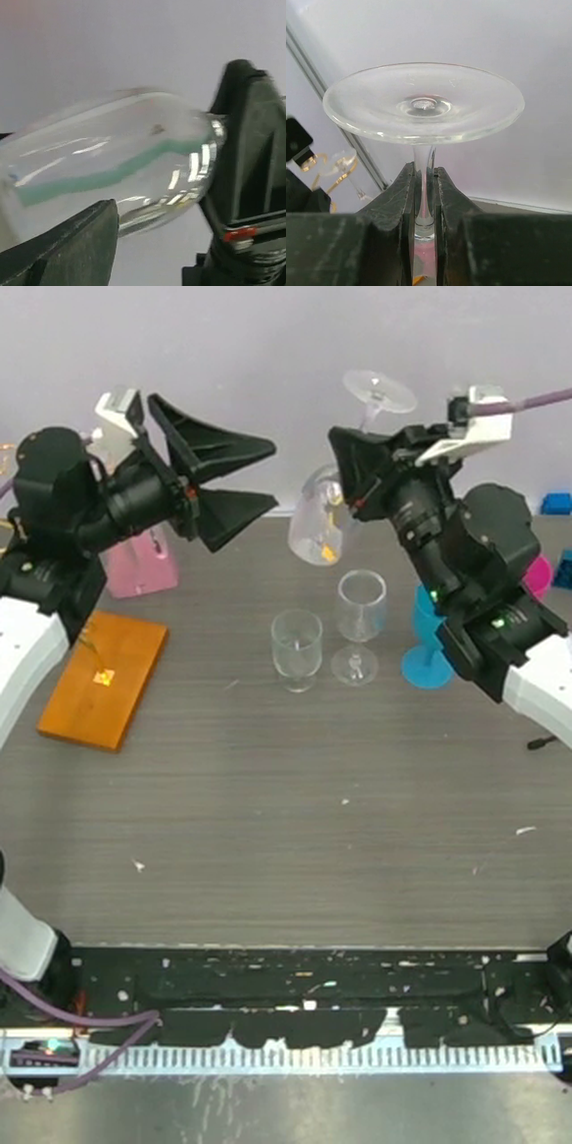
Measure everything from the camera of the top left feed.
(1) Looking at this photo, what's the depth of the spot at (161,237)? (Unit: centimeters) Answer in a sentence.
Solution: The distance from the camera to the spot at (161,237) is 86.2 centimeters.
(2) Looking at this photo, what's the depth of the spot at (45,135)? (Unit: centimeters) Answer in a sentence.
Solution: The distance from the camera to the spot at (45,135) is 18.4 centimeters.
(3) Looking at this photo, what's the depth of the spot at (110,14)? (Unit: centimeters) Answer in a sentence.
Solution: The distance from the camera to the spot at (110,14) is 77.1 centimeters.
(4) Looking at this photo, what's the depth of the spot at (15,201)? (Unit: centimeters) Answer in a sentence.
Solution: The distance from the camera to the spot at (15,201) is 17.9 centimeters.
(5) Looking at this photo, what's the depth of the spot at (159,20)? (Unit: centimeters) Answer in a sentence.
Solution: The distance from the camera to the spot at (159,20) is 75.6 centimeters.
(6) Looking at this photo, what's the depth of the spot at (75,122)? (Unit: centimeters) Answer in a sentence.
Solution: The distance from the camera to the spot at (75,122) is 18.5 centimeters.
